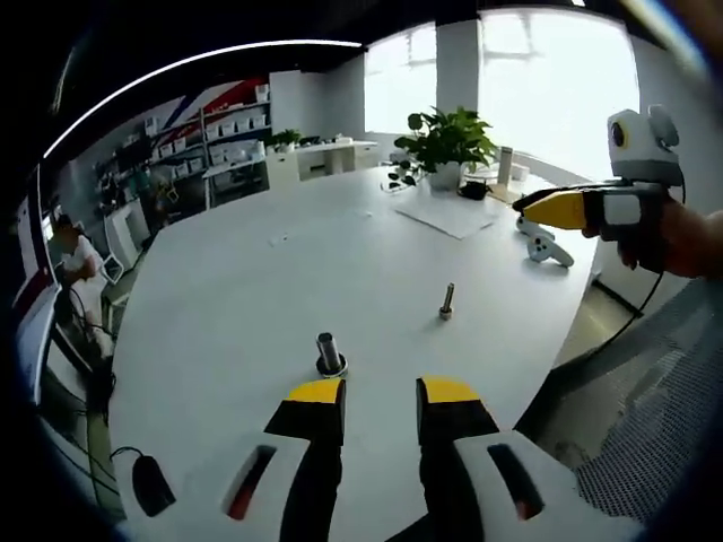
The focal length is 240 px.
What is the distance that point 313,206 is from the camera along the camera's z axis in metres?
0.767

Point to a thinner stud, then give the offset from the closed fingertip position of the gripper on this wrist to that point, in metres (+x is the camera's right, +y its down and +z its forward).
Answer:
[447,300], offset (0.100, -0.013, 0.197)

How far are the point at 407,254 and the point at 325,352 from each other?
1.022 ft

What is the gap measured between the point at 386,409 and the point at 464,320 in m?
0.183

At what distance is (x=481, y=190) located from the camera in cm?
83.3

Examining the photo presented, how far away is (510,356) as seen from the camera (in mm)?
283

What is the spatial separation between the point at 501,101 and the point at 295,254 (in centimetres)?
275.3

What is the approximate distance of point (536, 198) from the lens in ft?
0.546

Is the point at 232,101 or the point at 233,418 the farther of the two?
the point at 232,101

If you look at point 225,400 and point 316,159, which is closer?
point 225,400

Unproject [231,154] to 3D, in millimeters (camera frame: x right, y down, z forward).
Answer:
(-2017, -1650, 2524)

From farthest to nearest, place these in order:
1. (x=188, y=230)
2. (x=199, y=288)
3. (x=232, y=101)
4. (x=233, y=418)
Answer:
(x=232, y=101), (x=188, y=230), (x=199, y=288), (x=233, y=418)

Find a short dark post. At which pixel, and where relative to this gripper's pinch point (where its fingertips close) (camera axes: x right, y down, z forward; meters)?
(329, 353), offset (-0.049, 0.034, 0.117)

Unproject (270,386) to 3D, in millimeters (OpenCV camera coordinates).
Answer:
(-133, 139, 251)

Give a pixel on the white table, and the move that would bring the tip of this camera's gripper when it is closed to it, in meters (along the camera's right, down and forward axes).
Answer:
(249, 282), offset (-0.251, -0.033, 0.299)

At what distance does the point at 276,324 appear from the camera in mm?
338

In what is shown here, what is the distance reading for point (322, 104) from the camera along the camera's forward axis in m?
4.625

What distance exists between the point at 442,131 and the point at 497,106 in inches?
79.51

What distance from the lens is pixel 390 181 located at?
3.396ft

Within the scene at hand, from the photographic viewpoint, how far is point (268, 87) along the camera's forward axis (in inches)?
148.75
